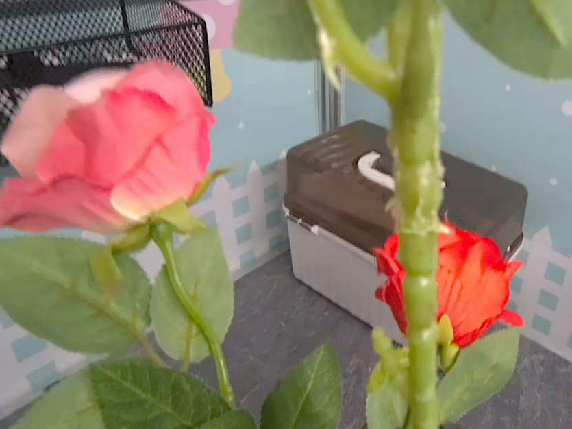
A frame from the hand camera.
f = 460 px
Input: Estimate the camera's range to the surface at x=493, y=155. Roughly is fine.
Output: Around 24 inches.
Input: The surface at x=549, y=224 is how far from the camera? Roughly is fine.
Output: Around 23 inches.
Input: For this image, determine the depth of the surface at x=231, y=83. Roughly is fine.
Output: Around 29 inches.
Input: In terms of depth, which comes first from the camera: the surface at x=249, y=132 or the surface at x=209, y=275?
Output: The surface at x=209, y=275.
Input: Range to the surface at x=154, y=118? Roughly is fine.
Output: Around 7 inches.
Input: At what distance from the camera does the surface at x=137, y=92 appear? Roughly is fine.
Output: Around 7 inches.
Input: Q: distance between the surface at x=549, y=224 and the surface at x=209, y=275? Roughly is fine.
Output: Around 21 inches.
